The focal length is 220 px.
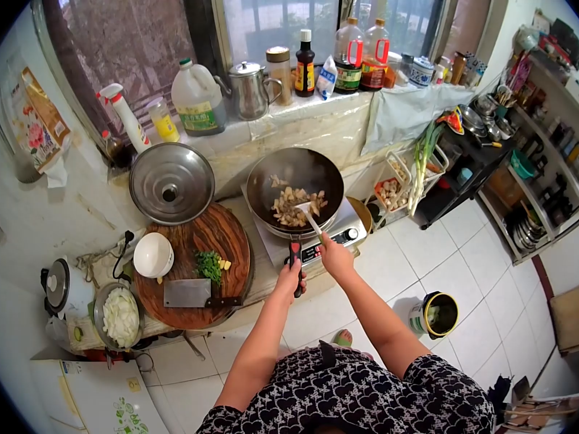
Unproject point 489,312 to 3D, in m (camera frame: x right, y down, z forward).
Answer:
(1.529, 0.749, 1.073)

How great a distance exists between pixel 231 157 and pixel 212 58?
0.347 meters

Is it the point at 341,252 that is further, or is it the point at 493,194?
the point at 493,194

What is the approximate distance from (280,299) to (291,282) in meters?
0.056

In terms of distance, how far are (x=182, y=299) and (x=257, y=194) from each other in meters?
0.424

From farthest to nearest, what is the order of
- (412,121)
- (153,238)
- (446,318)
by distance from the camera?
1. (446,318)
2. (412,121)
3. (153,238)

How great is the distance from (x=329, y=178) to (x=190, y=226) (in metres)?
0.522

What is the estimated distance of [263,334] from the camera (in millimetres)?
414

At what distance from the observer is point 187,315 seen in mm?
608

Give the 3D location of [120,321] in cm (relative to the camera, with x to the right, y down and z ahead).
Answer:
(-62.8, 38.5, 57.7)

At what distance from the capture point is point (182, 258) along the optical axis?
2.284ft

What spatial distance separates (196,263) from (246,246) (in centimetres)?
17.8

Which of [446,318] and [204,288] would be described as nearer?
[204,288]

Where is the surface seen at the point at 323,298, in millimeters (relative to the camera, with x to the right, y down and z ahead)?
(204, 502, 1296)

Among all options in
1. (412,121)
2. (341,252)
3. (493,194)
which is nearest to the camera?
(341,252)

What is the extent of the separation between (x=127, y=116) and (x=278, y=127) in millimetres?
487

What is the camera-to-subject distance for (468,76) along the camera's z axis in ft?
2.453

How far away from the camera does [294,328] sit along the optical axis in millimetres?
1227

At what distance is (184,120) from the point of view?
563 mm

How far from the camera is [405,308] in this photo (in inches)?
48.51

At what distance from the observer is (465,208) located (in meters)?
1.499

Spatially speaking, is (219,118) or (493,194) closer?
(219,118)

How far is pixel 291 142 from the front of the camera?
2.549ft
